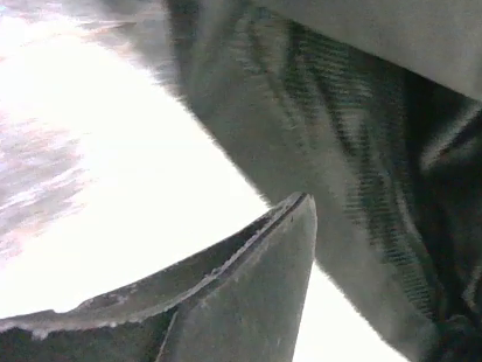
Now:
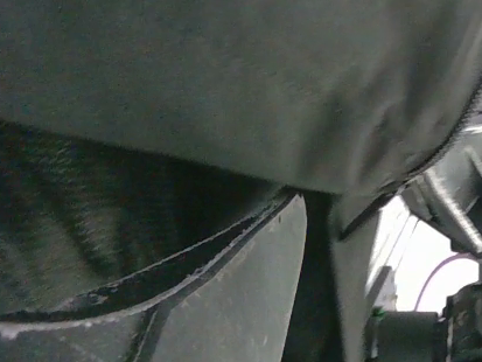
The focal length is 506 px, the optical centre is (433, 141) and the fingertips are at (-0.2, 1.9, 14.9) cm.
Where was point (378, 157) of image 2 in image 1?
out of view
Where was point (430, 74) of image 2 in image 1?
out of view
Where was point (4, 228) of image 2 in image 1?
[298, 106]
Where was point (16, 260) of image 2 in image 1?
[303, 129]
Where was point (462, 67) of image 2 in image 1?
out of view
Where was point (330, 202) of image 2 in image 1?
out of view
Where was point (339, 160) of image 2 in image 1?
out of view
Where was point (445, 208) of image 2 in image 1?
out of view
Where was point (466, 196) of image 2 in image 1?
out of view
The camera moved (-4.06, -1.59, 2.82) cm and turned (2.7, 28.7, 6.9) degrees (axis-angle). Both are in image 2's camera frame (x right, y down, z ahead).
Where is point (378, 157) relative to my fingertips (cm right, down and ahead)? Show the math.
In image 1: out of view, so can't triangulate
Depth by eye ≈ 14.4 cm
Right of the camera = (x - centre x) × depth / focal length = (378 - 433) × 14.4 / 506 = -1.6 cm
Down from the camera = (y - centre y) × depth / focal length = (157 - 141) × 14.4 / 506 = 0.5 cm
From the fingertips = (right, down, depth) - fingertips = (-1.6, 0.5, 14.4) - (-0.2, 1.9, 14.9) = (-1.4, -1.4, -0.5) cm
Is that point where the fingertips would close? maybe
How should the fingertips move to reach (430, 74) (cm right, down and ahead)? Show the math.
In image 1: out of view, so can't triangulate
Depth by eye ≈ 14.0 cm
Right of the camera = (x - centre x) × depth / focal length = (430 - 433) × 14.0 / 506 = -0.1 cm
Down from the camera = (y - centre y) × depth / focal length = (74 - 141) × 14.0 / 506 = -1.9 cm
From the fingertips = (right, down, depth) - fingertips = (-0.1, -1.9, 14.0) - (-0.2, 1.9, 14.9) = (0.1, -3.8, -0.9) cm
Is that point where the fingertips would close? no
